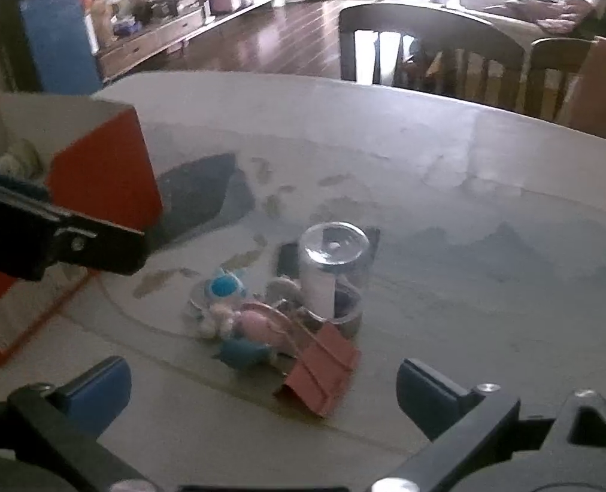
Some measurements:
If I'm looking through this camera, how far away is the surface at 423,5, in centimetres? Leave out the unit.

88.3

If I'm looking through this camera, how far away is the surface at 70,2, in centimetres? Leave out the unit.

195.7

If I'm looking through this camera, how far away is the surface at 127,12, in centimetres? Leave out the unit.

275.8

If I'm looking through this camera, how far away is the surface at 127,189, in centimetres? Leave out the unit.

34.7

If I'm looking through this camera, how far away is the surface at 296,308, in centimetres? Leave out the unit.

27.6

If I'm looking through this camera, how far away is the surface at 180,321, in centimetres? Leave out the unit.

30.0

